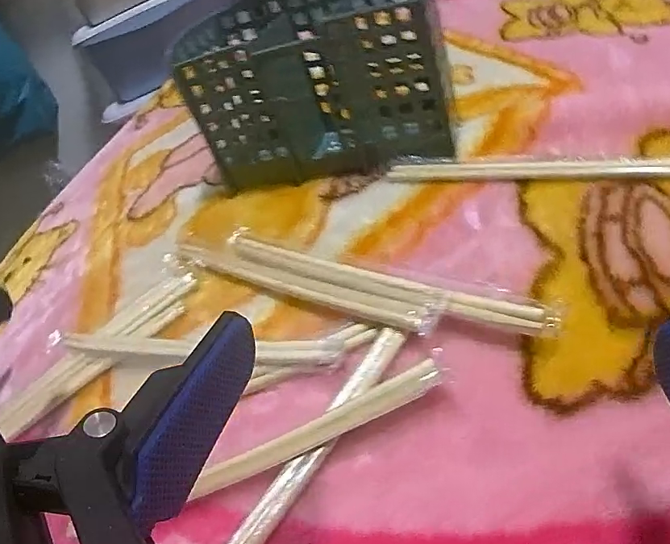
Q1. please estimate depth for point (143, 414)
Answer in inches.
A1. 3 inches

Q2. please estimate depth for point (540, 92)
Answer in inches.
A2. 13 inches

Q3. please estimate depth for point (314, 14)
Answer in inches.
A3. 13 inches

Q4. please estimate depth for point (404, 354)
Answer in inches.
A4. 8 inches

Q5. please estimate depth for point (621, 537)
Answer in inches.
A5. 5 inches

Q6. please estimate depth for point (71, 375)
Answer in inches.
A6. 10 inches

